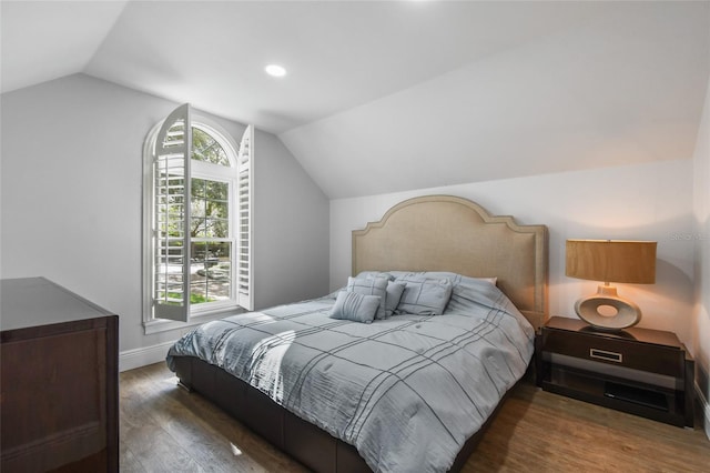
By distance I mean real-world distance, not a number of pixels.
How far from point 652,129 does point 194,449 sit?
3849 millimetres

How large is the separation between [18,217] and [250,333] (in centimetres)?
201

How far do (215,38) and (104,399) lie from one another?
2.36 m

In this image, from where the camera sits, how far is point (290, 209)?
4.46 m

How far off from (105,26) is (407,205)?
3.09 m

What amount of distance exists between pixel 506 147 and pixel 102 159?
369 centimetres

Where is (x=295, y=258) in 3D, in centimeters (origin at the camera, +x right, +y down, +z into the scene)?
(-81, 29, 452)

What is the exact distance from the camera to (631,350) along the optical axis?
7.81 feet

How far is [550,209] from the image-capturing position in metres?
3.19

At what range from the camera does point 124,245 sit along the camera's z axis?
3064mm

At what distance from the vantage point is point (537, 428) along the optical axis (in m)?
2.17

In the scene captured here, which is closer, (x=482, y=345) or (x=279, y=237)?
(x=482, y=345)

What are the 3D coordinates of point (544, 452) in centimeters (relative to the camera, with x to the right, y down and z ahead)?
(109, 124, 192)

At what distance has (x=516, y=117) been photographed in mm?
2920

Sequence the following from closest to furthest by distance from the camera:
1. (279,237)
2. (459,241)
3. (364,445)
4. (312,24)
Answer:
(364,445) < (312,24) < (459,241) < (279,237)

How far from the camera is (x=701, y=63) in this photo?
2.10m

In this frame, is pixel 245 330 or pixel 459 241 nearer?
pixel 245 330

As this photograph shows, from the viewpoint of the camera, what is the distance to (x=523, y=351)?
257 centimetres

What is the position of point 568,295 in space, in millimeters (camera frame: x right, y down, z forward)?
(1967, 547, 3072)

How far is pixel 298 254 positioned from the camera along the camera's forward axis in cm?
457

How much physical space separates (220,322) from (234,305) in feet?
4.56

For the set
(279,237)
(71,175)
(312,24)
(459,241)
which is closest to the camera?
(312,24)

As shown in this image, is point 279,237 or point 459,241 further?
point 279,237
